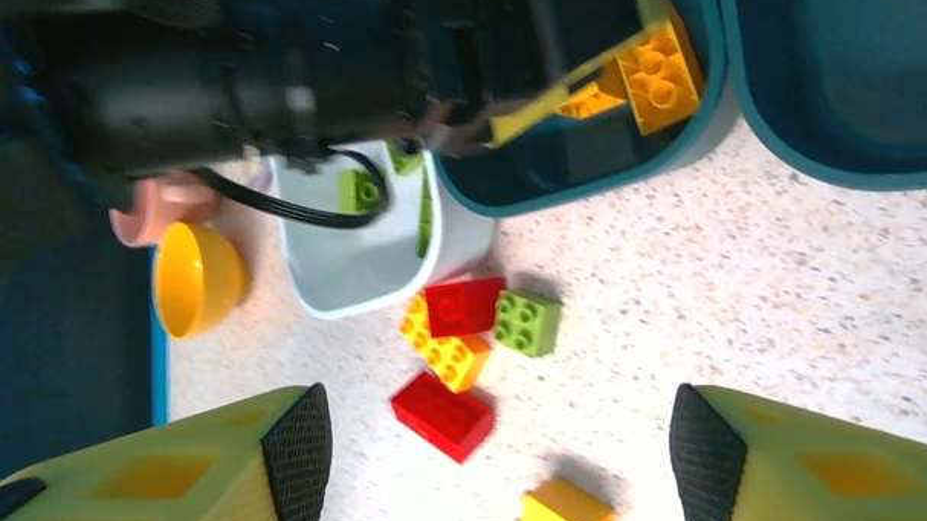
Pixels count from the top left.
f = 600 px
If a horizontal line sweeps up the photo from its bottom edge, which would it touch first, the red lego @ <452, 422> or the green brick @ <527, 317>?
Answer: the red lego
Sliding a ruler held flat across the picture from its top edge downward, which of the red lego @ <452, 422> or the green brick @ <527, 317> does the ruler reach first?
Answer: the green brick
